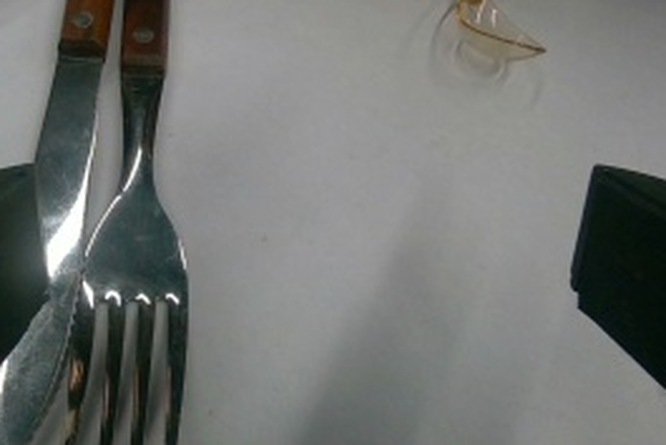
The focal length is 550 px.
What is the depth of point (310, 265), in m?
0.135
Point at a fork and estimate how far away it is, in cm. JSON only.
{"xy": [134, 277], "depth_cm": 12.4}
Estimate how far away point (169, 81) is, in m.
0.164
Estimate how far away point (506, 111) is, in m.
0.176
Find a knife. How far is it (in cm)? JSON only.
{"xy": [33, 365], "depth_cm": 11.1}
